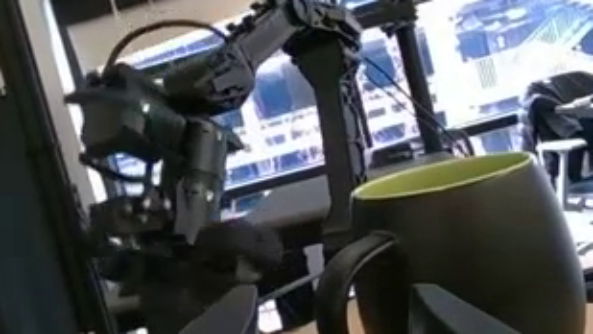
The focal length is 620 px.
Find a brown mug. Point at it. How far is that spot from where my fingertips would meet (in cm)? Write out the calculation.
Where the fingertips would meet: pixel (344, 309), depth ~ 10.9 cm
Brown mug: pixel (459, 229), depth ~ 25.0 cm
Forward = object depth - fingertip depth = 25.0 - 10.9 = 14.1 cm
Right of the fingertips ~ 6.0 cm
Down from the fingertips ~ -0.8 cm
Total distance = sqrt(forward**2 + right**2 + down**2) = sqrt(14.1**2 + 6.0**2 + (-0.8)**2) = 15.3 cm
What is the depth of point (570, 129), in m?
3.129
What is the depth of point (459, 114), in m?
3.559
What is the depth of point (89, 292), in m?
0.800
